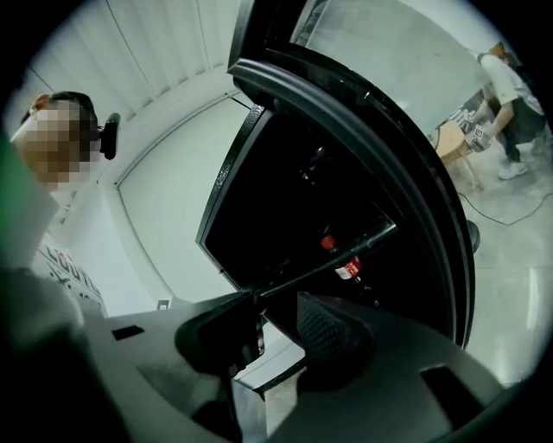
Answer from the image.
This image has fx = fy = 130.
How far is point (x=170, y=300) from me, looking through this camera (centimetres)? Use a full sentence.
From the lens, point (x=170, y=300) is about 13.8 centimeters away.
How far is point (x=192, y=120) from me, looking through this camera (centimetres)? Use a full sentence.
From the lens, point (x=192, y=120) is about 106.4 centimeters away.
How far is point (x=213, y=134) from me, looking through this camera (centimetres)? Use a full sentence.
From the lens, point (x=213, y=134) is about 106.3 centimeters away.
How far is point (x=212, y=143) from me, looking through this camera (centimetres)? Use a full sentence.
From the lens, point (x=212, y=143) is about 104.7 centimeters away.
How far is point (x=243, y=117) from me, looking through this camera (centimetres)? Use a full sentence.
From the lens, point (x=243, y=117) is about 112.9 centimeters away.
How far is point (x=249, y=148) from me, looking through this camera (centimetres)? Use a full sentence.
From the lens, point (x=249, y=148) is about 16.3 centimeters away.
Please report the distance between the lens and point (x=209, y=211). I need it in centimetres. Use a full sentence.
Point (x=209, y=211) lies at roughly 24.4 centimeters from the camera.
